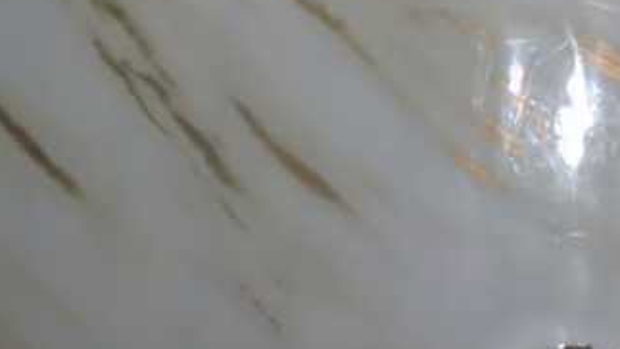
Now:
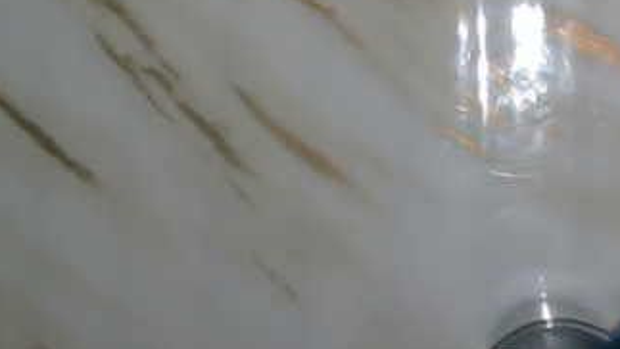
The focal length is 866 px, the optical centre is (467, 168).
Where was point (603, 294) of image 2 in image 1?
out of view
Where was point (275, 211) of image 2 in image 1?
[267, 237]
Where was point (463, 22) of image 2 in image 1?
[483, 41]
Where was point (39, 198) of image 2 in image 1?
[18, 208]
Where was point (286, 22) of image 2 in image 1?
[294, 33]
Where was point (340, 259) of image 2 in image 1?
[333, 294]
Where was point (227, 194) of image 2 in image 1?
[217, 215]
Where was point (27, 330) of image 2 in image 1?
out of view
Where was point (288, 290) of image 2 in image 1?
[275, 325]
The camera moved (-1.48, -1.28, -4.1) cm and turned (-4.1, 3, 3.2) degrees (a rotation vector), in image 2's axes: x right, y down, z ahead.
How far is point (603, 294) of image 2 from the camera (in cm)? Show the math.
In image 1: out of view, so can't triangulate
Depth ≈ 41.6 cm
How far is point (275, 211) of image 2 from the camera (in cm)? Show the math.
In image 1: (267, 237)
Lens distortion: small
Without the rotation = (267, 237) rotated by (4.1, -3, -3.2) degrees = (222, 188)
Shift in x = 222 - 275 = -53 px
Pixels from centre = 222 - 467 = -245 px
Depth = (focal length × move right - pixels from centre × move ahead) / shift = (866 × (-1.48) - (-245) × (-4.1)) / (-53) = (-1281.68 - 1004.5) / (-53) = -2286.18 / (-53) = 43.1 cm
